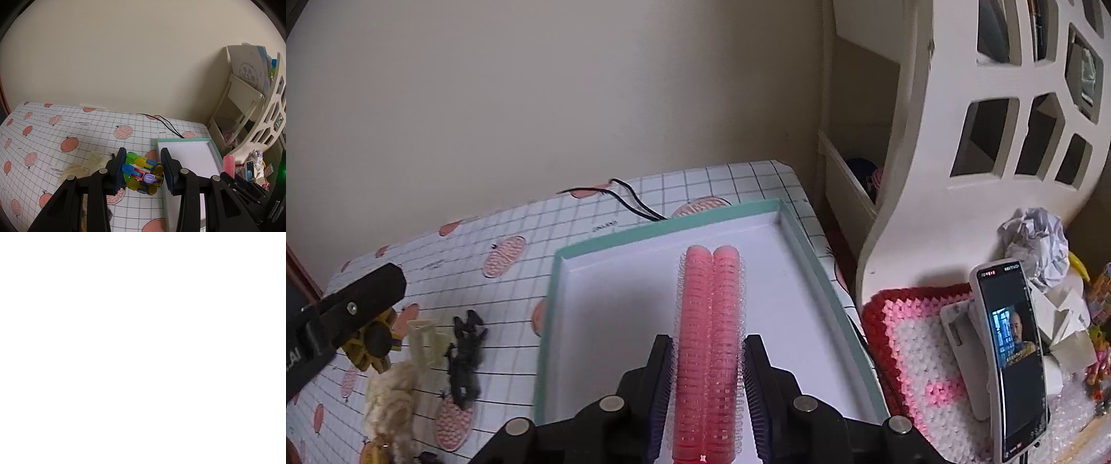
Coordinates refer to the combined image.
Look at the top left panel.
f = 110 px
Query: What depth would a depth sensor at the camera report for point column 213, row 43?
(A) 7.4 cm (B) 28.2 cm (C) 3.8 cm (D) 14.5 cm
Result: (B)
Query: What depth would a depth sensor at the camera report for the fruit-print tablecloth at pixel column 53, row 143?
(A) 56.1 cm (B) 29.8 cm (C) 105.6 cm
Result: (B)
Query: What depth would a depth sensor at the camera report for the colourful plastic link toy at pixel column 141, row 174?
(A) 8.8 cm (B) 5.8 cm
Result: (A)
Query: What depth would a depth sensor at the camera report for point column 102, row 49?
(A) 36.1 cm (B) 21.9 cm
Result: (A)
